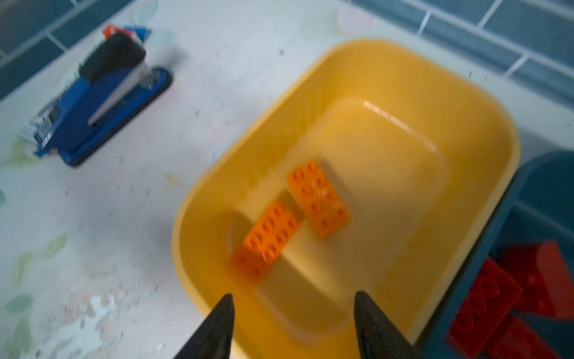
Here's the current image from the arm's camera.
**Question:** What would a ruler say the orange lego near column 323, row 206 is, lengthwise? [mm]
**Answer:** 63 mm

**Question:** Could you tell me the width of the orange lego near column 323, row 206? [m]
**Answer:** 0.033 m

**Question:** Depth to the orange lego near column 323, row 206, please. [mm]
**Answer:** 181 mm

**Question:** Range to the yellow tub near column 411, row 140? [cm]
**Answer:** 22.3 cm

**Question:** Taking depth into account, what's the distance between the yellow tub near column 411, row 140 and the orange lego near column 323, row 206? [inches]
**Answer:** 5.1 in

